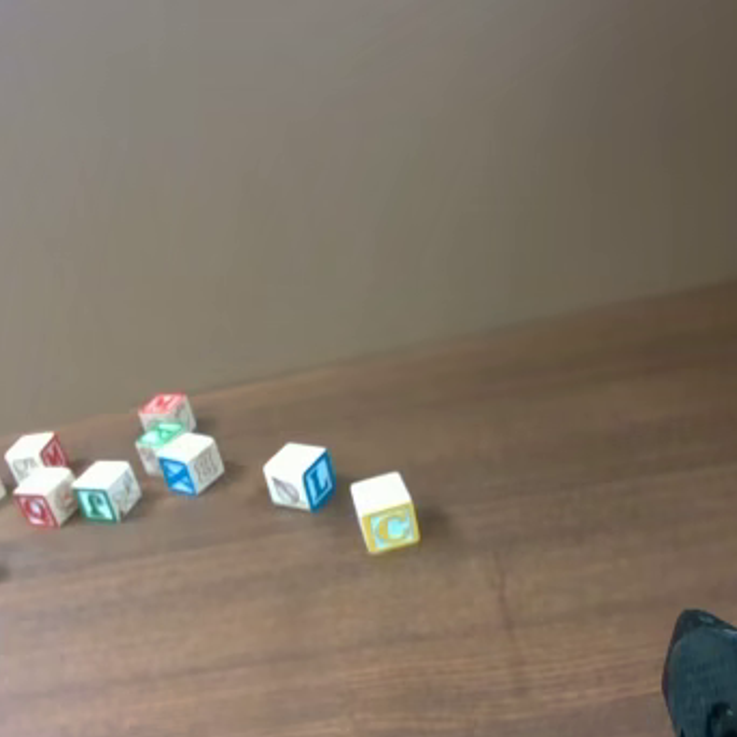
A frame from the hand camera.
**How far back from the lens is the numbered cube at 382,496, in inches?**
15.3 inches

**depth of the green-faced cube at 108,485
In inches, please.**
18.5 inches

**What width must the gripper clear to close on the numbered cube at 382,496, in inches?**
1.2 inches

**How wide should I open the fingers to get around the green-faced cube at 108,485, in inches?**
1.6 inches

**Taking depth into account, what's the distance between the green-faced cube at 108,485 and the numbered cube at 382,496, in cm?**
19.5 centimetres

